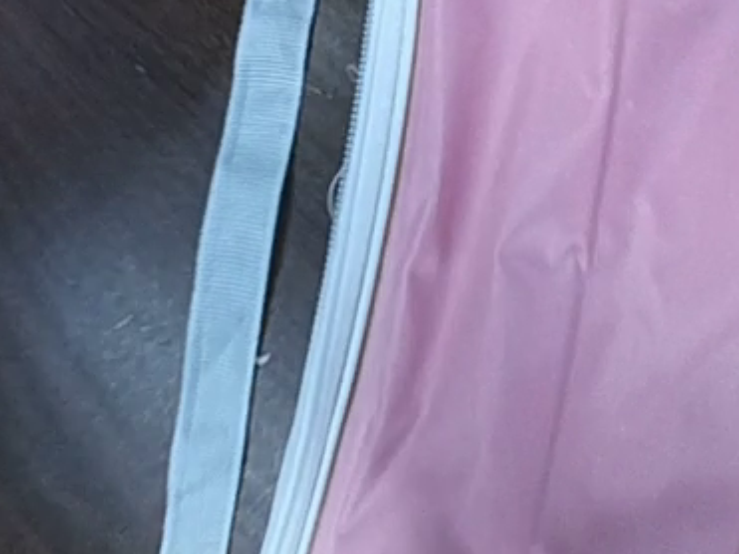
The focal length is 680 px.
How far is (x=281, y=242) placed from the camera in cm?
16.6

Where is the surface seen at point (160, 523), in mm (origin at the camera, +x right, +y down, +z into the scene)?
(-56, 68, 170)

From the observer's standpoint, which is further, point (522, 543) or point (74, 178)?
point (74, 178)

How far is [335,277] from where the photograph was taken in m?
0.16

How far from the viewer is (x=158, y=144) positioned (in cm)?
17.5

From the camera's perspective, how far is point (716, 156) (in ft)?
0.48

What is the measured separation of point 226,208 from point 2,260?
0.08 m

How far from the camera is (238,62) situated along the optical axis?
17.1cm

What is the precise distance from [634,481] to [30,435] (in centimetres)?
16.6

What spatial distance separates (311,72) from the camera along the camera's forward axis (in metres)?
0.17

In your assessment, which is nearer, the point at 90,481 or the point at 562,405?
the point at 562,405

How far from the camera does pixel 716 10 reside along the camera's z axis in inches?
5.75

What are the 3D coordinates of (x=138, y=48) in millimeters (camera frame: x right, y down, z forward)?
(-65, -65, 177)

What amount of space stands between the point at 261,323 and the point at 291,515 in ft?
0.16

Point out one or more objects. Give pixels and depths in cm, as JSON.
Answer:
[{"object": "pale grey-white woven strap", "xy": [255, 154], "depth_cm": 16.9}, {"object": "white zip", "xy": [357, 238], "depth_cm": 16.3}]

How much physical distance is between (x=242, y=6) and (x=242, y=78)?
2.1 cm

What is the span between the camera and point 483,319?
156 millimetres
